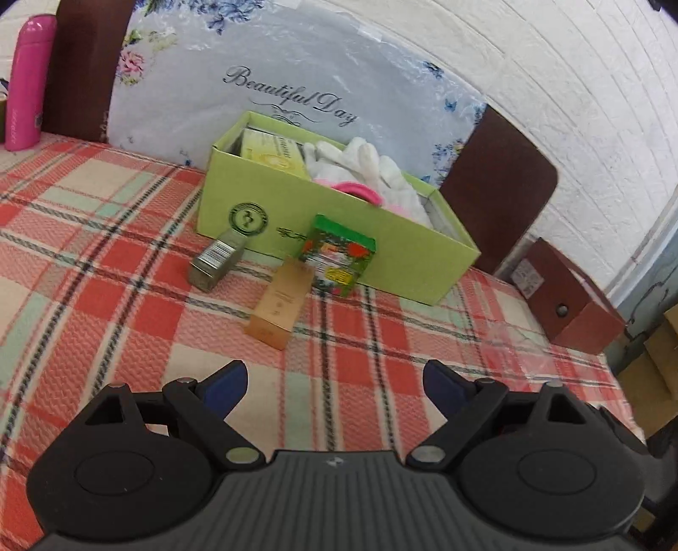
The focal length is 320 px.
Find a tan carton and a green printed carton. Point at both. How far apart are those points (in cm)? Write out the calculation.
Tan carton: at (280, 310), depth ≈ 22.4 cm
Green printed carton: at (339, 263), depth ≈ 27.8 cm
Gap across the image ≈ 5.7 cm
Depth gap = 27.8 - 22.4 = 5.4 cm
Distance = √(gap across the image² + depth gap²) = √(5.7² + 5.4²) = 7.9 cm
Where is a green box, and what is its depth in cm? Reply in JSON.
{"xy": [339, 237], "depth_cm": 26.1}
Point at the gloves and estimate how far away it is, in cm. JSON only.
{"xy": [360, 170], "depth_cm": 31.9}
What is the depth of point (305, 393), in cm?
20.9
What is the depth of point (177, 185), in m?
0.314
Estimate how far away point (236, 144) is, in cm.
29.1
